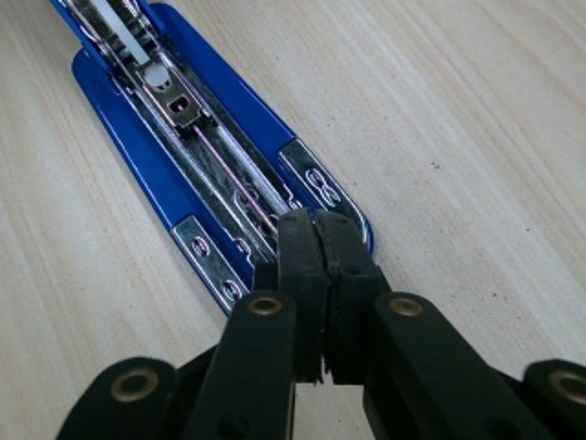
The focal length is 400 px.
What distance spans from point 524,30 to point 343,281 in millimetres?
154

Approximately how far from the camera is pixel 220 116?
0.451 ft

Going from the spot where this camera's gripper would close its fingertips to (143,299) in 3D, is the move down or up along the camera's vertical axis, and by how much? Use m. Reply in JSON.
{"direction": "down", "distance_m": 0.022}

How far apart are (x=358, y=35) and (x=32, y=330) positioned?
6.58 inches

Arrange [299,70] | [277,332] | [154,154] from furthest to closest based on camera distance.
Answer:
[299,70] > [154,154] > [277,332]

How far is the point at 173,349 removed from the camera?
13.5 cm

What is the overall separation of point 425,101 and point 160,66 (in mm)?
98

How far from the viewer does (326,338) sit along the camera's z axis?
0.072 meters

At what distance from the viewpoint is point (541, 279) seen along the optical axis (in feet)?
0.455

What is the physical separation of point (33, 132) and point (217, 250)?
0.095 meters

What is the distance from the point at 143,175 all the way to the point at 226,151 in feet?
0.099

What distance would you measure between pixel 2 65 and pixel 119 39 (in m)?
0.074

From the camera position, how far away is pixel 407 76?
158 mm

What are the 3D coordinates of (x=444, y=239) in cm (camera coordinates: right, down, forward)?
(5.3, 0.7, 14.2)

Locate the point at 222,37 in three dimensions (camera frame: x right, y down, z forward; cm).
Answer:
(-2.9, -7.6, 16.3)

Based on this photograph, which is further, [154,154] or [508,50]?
[508,50]

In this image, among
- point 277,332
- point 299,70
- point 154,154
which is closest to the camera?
point 277,332

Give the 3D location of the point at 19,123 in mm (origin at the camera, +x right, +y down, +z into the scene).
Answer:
(-111, -39, 156)

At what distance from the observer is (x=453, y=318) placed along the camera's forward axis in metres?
0.136

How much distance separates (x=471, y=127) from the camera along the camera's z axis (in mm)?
152

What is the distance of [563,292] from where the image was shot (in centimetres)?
13.8

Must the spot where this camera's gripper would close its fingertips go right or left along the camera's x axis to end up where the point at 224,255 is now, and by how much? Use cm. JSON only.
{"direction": "left", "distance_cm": 2.7}

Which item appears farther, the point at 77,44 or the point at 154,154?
the point at 77,44

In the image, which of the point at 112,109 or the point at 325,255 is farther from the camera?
the point at 112,109

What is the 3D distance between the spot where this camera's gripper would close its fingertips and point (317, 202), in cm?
2.3

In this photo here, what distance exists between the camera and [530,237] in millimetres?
142

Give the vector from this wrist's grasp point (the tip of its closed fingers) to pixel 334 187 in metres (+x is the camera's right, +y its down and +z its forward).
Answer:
(0.009, -0.017, 0.020)
